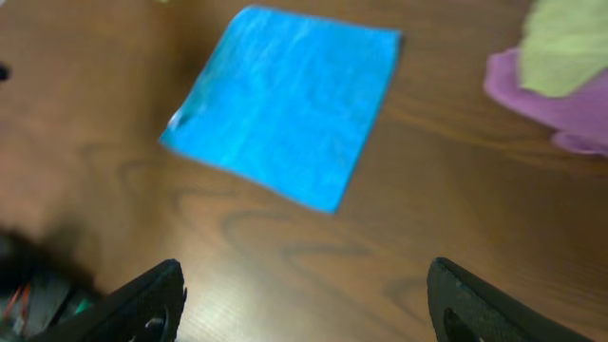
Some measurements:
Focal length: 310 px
<question>how far forward must the claw go to be level with the purple cloth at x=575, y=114
No need to be exact. Answer in a sentence.</question>
<answer>The gripper's remaining advance to be level with the purple cloth is 276mm.</answer>
<question>You're trying to reach the purple cloth. Move left or right? Answer in a sentence.</question>
<answer>Relative to the gripper, the purple cloth is on the right.</answer>
